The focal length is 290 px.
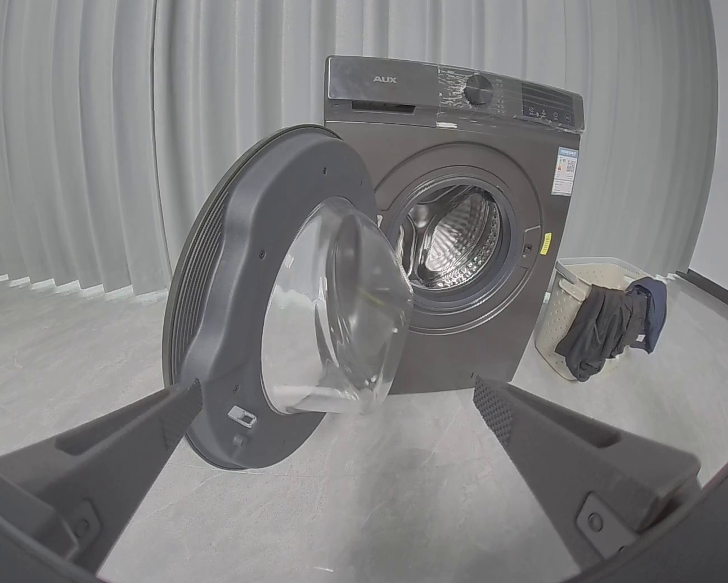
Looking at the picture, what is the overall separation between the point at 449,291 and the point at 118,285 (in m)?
1.397

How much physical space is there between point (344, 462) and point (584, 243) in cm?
151.3

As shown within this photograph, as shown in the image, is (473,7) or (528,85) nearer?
(528,85)

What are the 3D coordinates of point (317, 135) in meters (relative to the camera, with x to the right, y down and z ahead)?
(-0.048, -0.168, 0.286)

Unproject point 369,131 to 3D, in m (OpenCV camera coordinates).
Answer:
(0.015, -0.299, 0.500)

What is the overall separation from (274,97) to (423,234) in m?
0.727

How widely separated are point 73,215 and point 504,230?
1642 millimetres

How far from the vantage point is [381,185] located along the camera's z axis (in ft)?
1.841

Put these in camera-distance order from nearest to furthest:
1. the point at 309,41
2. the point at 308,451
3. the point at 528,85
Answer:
1. the point at 528,85
2. the point at 308,451
3. the point at 309,41

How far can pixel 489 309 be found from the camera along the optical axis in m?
0.742

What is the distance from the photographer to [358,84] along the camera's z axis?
448 mm

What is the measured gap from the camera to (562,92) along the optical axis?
1.622 ft

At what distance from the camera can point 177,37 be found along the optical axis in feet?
2.198

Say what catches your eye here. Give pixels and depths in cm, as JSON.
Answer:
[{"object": "washing machine", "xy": [457, 357], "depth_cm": 80.6}]

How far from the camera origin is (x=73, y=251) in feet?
3.152

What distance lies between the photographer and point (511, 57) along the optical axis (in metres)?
0.871

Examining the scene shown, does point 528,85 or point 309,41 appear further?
point 309,41

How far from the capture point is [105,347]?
0.834 m
